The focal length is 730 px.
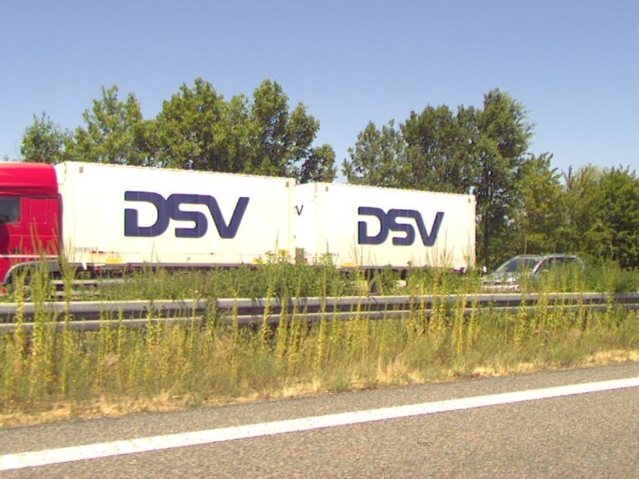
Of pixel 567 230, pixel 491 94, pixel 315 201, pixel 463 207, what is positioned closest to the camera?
pixel 315 201

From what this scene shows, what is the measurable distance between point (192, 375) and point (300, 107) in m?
29.2

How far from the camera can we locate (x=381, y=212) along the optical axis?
26.7 m

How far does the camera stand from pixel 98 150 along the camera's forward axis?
3172 cm

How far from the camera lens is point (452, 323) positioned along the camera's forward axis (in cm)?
1005

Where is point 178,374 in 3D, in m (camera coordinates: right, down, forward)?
(-1.46, 1.34, 7.39)

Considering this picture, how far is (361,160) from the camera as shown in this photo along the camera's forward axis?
4111 centimetres

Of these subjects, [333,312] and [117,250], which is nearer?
[333,312]

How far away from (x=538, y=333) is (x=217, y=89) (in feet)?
91.2

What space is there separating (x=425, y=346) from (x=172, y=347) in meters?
3.61

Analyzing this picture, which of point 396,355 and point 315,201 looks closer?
point 396,355

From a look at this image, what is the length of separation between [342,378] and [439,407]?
123 cm

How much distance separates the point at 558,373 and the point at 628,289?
5.62m

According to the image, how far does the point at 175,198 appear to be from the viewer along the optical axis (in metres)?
21.3

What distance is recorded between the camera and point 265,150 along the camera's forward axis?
35789 millimetres

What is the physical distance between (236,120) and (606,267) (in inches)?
905

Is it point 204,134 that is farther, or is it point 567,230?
point 567,230

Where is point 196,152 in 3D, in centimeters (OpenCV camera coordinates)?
(-612, -410, 3565)

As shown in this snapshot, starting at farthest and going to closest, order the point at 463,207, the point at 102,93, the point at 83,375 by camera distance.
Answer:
the point at 102,93 → the point at 463,207 → the point at 83,375

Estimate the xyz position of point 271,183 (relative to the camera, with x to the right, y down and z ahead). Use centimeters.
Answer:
(-161, -173, 2353)

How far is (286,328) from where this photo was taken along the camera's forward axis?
898cm

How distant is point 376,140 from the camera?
133ft

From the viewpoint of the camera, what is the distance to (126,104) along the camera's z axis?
3344 centimetres
